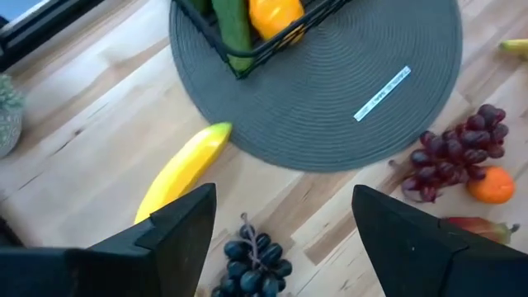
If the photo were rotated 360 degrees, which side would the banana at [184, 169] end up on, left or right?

left

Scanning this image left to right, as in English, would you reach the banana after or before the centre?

before

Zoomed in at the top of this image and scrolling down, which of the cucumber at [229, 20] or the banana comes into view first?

the cucumber

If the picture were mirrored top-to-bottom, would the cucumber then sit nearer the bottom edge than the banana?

yes

